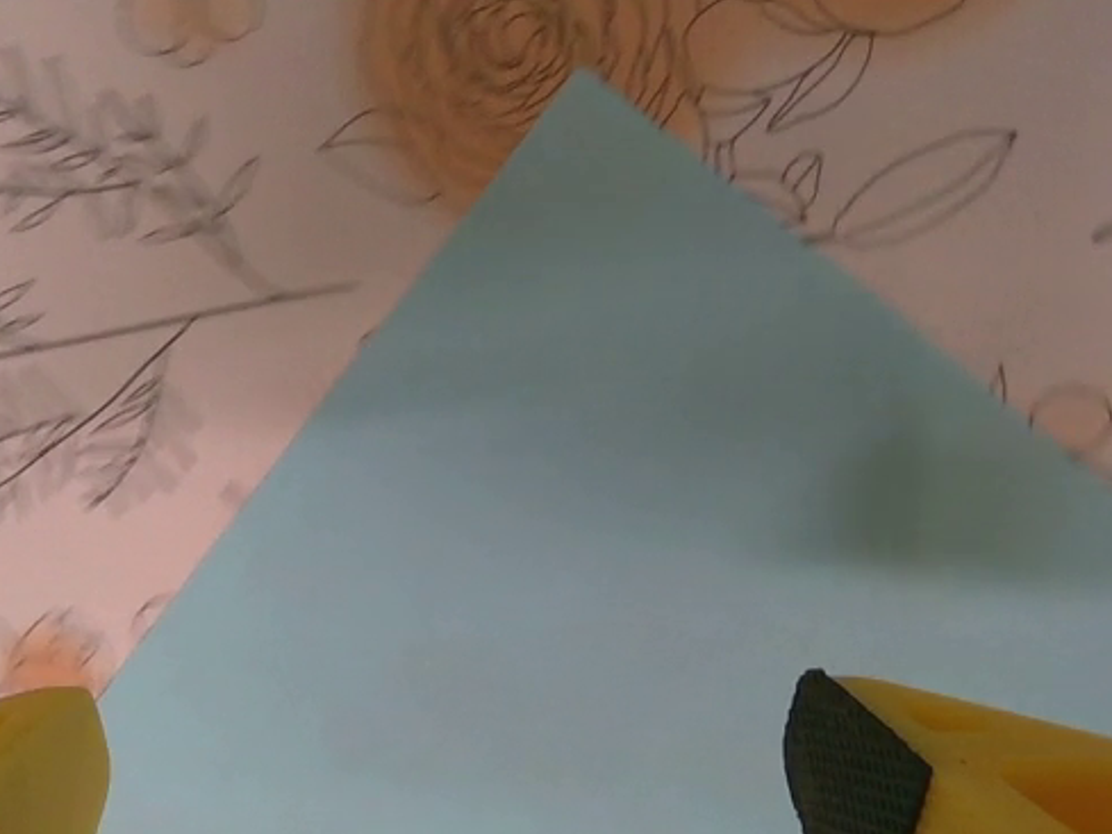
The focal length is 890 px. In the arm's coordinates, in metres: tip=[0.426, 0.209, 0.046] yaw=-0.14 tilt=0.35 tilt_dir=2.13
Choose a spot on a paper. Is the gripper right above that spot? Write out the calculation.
Paper: pixel (617, 589)
Spot straight below the gripper: (498, 607)
Error right in the image ≈ 0.016 m
Error up in the image ≈ 0.003 m
Image right, in the arm's axes = (cos(yaw), sin(yaw)) = (cos(-0.14), sin(-0.14)) = (0.990, -0.140)
Image up, in the arm's axes = (-sin(yaw), cos(yaw)) = (0.140, 0.990)
Move = error right × image right + error up × image up = 0.016 × (0.990, -0.140) + 0.003 × (0.140, 0.990) = (0.016, 0.001) m
Goal = tip + move = (0.426, 0.209) + (0.016, 0.001) = (0.442, 0.210) m
Distance to move = √(0.016² + 0.001²) = 0.016 m
Lined up (within 0.02 m)? 0.016 < 0.02, so yes
